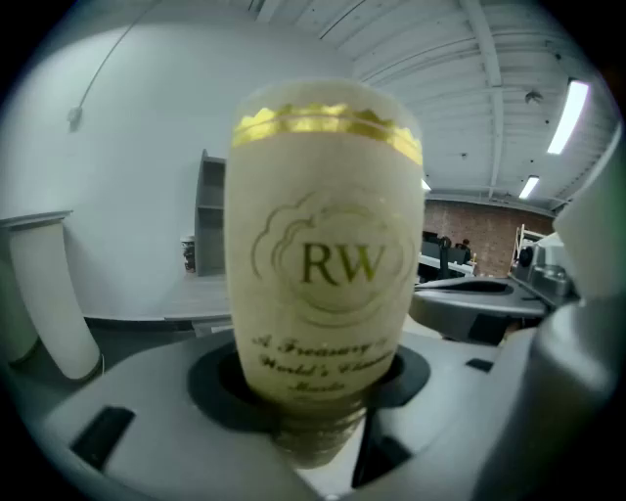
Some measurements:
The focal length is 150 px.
The depth of the spot at pixel (184, 272) is 65.4 centimeters.
Comparing the spot at pixel (433, 216) with the spot at pixel (216, 272), the nearer to the camera is the spot at pixel (216, 272).
Taking the spot at pixel (183, 189) as the reference, the spot at pixel (439, 182) is farther away by 276.0 centimeters.
